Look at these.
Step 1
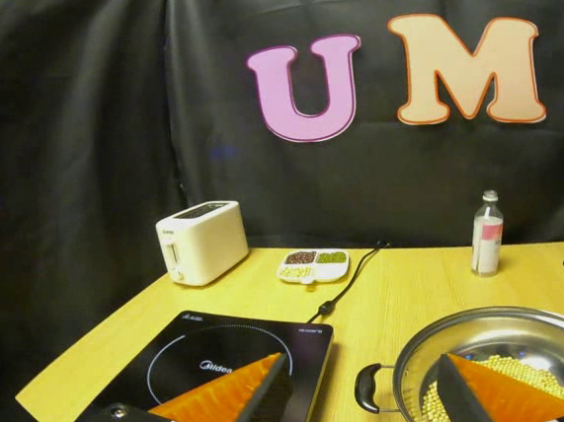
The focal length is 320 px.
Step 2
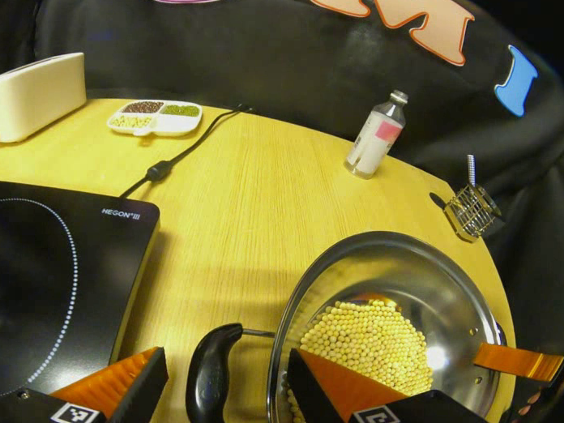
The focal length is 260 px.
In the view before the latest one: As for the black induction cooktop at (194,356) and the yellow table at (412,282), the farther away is the yellow table.
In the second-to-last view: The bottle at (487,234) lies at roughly 51 cm from the camera.
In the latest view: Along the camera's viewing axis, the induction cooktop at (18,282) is 10 cm out.
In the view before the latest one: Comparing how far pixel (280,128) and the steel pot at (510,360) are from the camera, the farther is pixel (280,128).
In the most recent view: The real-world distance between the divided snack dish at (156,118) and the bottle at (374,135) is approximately 37 cm.
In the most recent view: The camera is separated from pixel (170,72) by 47 cm.
